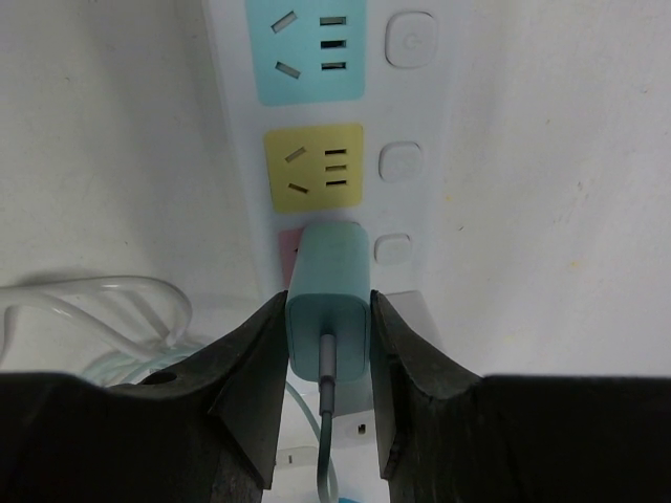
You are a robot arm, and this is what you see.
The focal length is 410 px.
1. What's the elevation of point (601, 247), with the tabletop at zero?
Its height is 0.0 inches.
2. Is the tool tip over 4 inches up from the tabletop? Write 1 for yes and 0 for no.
0
